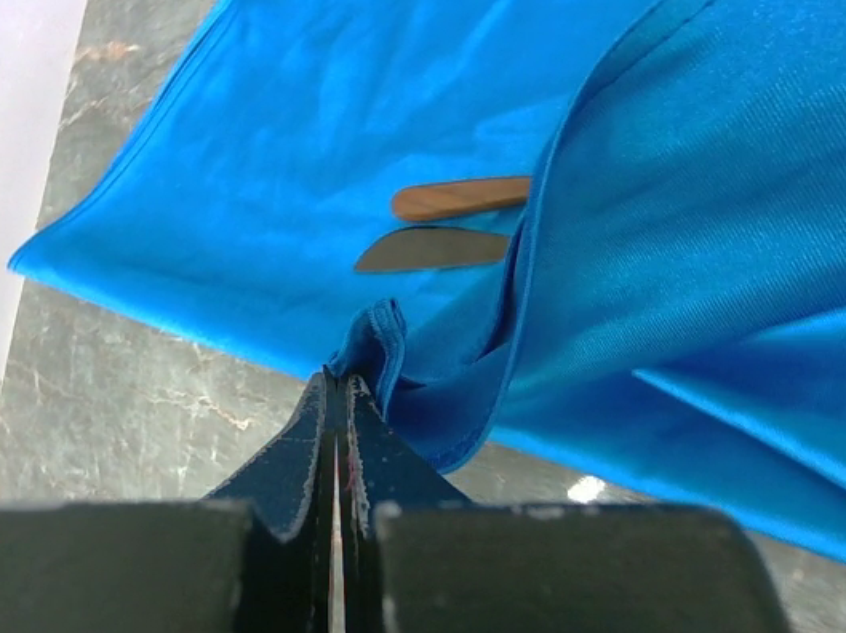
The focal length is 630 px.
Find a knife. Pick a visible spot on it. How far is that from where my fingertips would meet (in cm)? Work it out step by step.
Where the fingertips would meet: pixel (339, 389), depth ≈ 14.9 cm
Knife: pixel (411, 248), depth ≈ 21.8 cm
Forward = object depth - fingertip depth = 21.8 - 14.9 = 6.9 cm
Right of the fingertips ≈ 2.4 cm
Down from the fingertips ≈ -3.9 cm
Distance = sqrt(forward^2 + right^2 + down^2) = sqrt(6.9^2 + 2.4^2 + (-3.9)^2) = 8.3 cm
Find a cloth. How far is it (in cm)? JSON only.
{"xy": [661, 339], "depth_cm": 14.8}
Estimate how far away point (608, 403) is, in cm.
16.6
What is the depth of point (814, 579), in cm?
14.6
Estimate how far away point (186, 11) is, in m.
0.309
